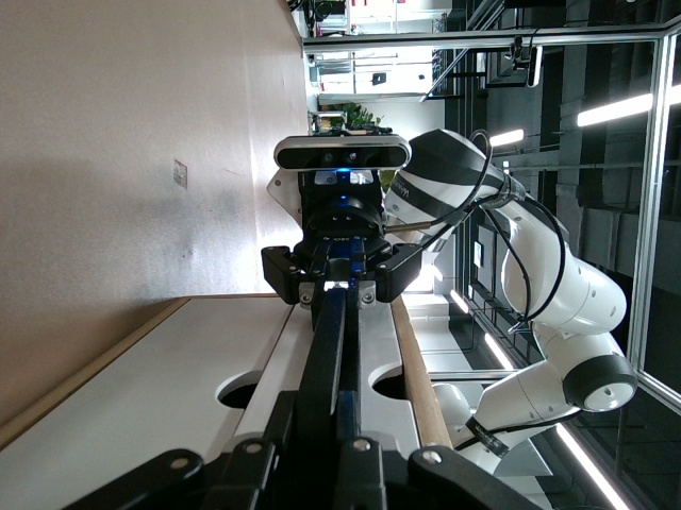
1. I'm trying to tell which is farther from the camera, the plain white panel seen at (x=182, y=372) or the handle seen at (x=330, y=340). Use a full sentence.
In this photo, of the plain white panel seen at (x=182, y=372) and the handle seen at (x=330, y=340), the more distant one is the plain white panel.
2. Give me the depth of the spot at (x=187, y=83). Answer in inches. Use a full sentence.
From the viewpoint of this photo, the spot at (x=187, y=83) is 16.7in away.
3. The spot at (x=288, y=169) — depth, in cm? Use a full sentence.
The estimated depth of the spot at (x=288, y=169) from the camera is 30.4cm.
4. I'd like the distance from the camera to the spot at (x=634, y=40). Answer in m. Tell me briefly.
The spot at (x=634, y=40) appears at a camera distance of 1.278m.
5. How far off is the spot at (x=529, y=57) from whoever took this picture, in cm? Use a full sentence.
Looking through the camera, the spot at (x=529, y=57) is about 124.9cm away.
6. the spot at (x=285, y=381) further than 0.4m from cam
No.
